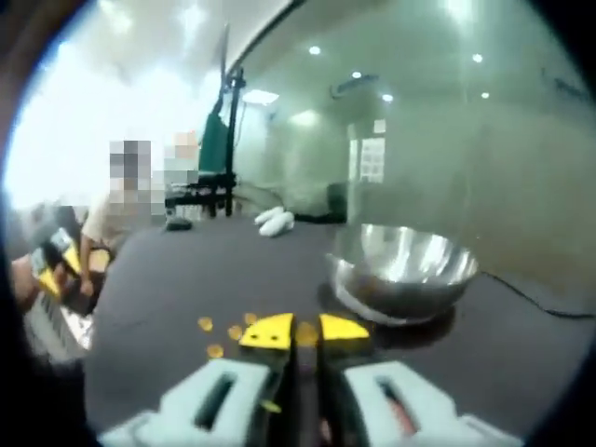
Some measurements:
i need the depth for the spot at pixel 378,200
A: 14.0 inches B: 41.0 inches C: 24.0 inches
C

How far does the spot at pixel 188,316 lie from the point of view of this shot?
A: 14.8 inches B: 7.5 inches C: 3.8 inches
B

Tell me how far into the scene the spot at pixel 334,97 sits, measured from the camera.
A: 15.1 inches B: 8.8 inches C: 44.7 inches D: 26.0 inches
D

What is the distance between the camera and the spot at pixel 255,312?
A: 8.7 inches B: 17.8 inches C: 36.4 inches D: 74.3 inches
A

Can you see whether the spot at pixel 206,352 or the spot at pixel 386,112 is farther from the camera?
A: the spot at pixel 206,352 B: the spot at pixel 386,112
B

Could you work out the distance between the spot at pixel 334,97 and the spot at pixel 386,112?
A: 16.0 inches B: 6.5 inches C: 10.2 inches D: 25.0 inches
C

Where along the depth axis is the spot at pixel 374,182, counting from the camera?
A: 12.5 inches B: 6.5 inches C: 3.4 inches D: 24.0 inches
D

